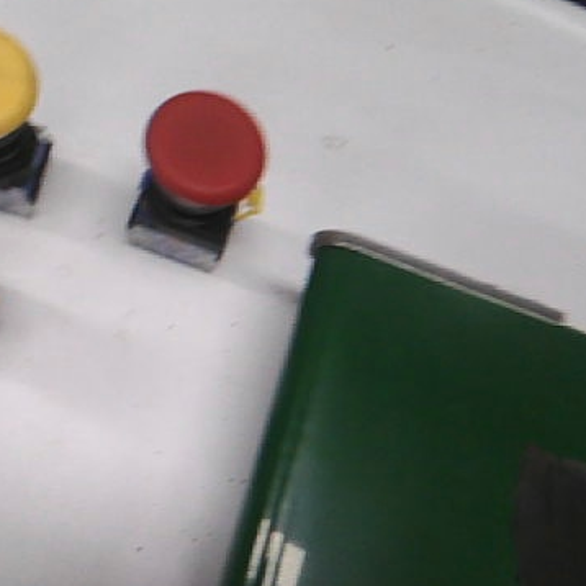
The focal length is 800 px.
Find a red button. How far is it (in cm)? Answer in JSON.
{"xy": [207, 154], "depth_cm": 24.6}
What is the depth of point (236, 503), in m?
0.291
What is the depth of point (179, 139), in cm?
24.6
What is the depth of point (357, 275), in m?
0.249
